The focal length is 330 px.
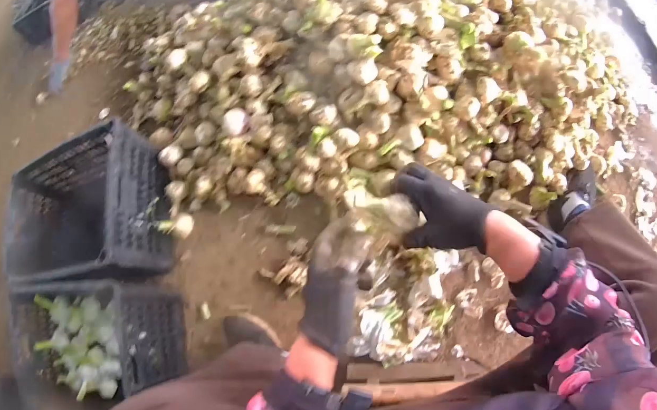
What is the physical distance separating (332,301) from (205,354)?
1.624 ft

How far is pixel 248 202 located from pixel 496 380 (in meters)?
0.583

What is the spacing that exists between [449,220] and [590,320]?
20.0 centimetres

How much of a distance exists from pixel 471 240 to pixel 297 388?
0.811 feet

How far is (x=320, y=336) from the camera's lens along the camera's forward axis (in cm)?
31.1

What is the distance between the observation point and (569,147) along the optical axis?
24.31 inches

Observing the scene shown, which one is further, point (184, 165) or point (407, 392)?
point (184, 165)

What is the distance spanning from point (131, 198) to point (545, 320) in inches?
28.10

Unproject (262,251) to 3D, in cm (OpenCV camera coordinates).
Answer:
(-14.1, 9.7, 67.5)

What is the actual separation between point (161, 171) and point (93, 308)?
0.393 meters

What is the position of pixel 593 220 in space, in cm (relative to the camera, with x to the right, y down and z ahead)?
(49.8, 0.8, 46.2)

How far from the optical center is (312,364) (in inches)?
11.75

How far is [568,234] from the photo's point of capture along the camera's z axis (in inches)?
20.94

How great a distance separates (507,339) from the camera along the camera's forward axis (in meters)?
0.606

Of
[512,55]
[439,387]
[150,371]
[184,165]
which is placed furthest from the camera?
[184,165]

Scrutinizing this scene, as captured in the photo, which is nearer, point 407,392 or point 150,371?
point 407,392

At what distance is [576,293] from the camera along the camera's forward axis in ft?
0.858

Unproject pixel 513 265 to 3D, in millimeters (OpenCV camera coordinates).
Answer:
(207, 61, 316)

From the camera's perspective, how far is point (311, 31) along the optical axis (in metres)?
0.602

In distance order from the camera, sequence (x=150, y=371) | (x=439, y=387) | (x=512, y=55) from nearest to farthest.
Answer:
1. (x=439, y=387)
2. (x=150, y=371)
3. (x=512, y=55)

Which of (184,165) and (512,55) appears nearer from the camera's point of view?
(512,55)

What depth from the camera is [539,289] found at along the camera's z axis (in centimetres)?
28.8

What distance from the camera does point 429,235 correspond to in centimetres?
35.8
